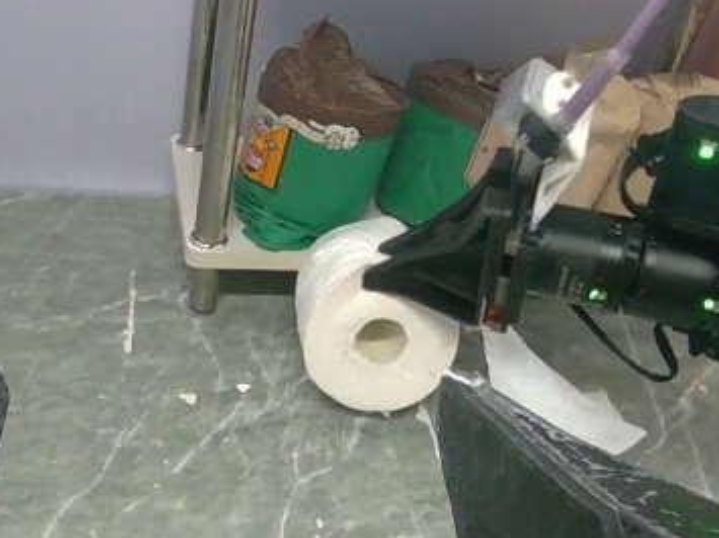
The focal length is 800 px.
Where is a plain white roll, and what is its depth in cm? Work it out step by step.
Position in the image: (379, 350)
Edges: (322, 239), (413, 404)
Size in the image = √((413 − 322)² + (404 − 239)²) = 188 px
Physical size ≈ 13.9 cm
Distance = focal length × physical size ÷ size in the image = 800 × 13.9 ÷ 188 = 59.1 cm
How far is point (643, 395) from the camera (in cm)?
65.2
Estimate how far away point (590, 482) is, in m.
0.092
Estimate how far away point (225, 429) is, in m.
0.567
